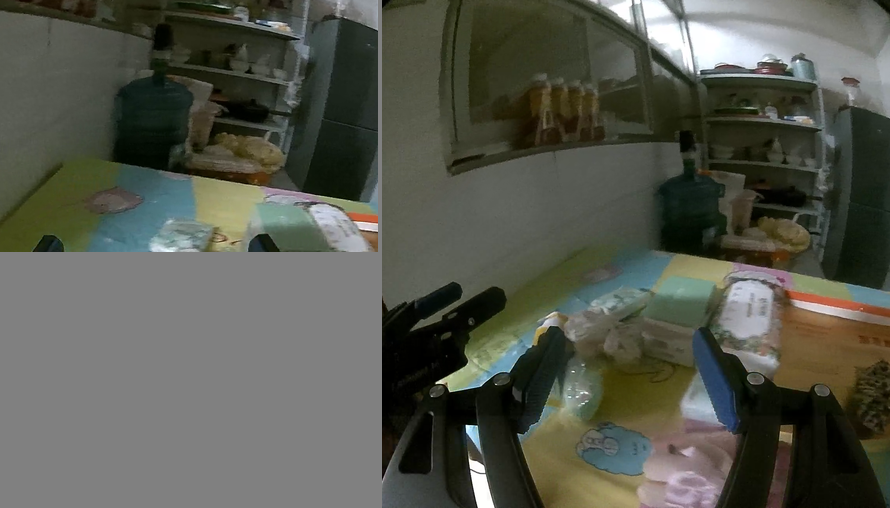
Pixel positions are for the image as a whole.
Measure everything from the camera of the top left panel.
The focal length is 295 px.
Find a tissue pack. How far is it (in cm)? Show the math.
Pixel: (186, 236)
Opposite edges: (151, 239), (210, 246)
Size in pixels = √((210 - 151)² + (246 - 239)²) = 59 px
True size ≈ 6.5 cm
Depth = focal length · true size / size in pixels = 295 · 6.5 / 59 = 32.5 cm
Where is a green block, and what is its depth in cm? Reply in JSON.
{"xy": [288, 225], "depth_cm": 28.2}
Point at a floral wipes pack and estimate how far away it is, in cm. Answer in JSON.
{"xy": [344, 232], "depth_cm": 28.4}
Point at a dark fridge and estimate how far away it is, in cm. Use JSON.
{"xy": [348, 112], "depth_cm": 174.9}
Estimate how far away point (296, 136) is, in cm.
219.9
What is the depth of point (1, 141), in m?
0.335
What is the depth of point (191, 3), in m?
1.810
